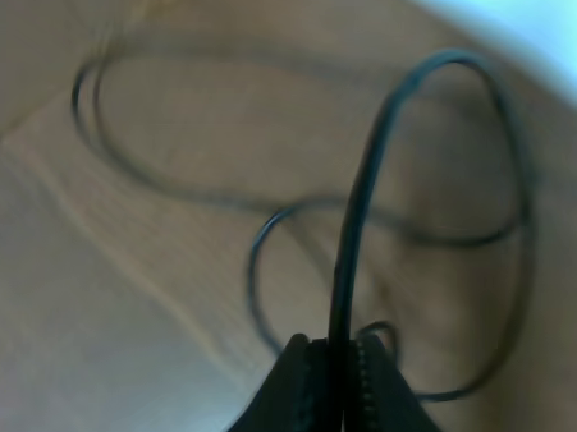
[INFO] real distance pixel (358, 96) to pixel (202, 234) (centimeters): 17
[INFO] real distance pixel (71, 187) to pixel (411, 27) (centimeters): 32
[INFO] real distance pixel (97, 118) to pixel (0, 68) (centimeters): 10
